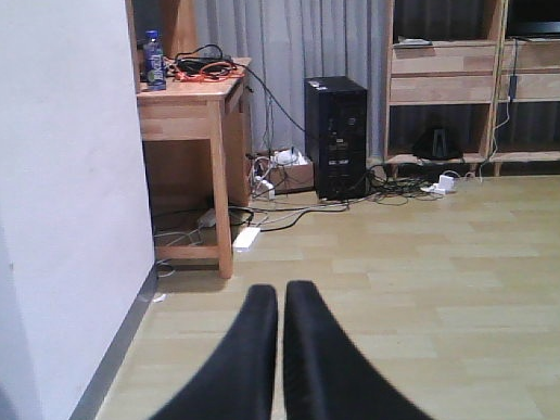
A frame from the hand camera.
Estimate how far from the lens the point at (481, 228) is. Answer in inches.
Around 98.8 in.

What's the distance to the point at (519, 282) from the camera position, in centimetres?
Around 203.8 cm.

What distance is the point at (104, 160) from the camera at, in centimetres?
Around 151.8 cm.

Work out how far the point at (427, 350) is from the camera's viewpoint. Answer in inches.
Around 66.0 in.

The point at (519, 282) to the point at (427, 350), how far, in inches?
Around 23.4 in.

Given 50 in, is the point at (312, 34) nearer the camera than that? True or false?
False.

